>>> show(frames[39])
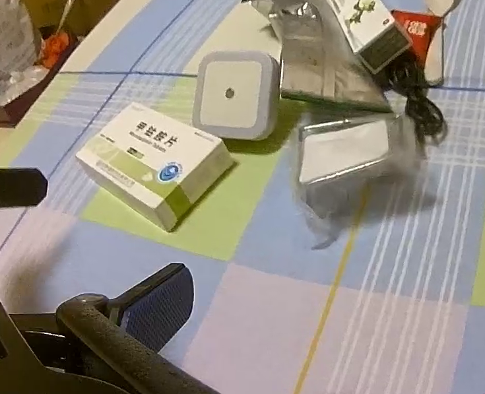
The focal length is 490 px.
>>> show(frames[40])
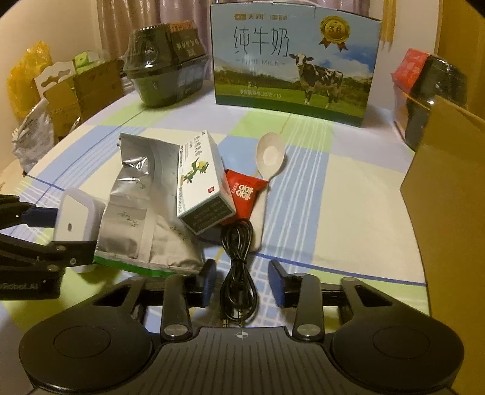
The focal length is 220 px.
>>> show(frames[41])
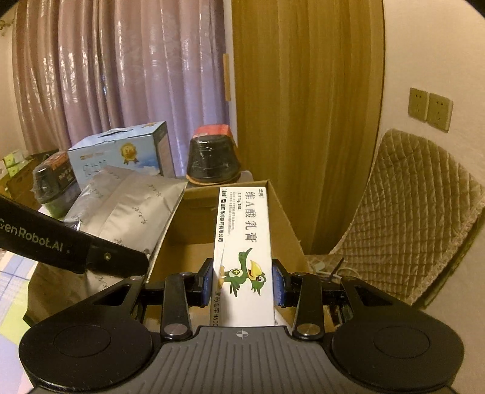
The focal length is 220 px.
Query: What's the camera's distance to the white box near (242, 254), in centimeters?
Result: 13.5 cm
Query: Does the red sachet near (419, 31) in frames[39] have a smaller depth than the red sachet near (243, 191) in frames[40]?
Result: no
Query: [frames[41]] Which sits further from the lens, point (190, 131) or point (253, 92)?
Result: point (190, 131)
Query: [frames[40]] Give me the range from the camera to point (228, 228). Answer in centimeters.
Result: 18.1 cm
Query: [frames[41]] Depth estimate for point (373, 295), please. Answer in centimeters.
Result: 7.2 cm
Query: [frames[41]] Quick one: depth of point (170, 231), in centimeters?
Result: 42.2 cm
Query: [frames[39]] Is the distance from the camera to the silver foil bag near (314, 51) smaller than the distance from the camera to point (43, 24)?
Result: yes
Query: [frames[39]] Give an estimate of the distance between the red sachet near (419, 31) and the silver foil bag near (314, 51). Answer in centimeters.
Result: 9.4 cm
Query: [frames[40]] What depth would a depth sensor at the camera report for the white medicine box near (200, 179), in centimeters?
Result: 17.4 cm
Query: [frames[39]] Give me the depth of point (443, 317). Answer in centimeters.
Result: 23.1 cm
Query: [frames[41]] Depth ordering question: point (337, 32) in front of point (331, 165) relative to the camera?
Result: yes
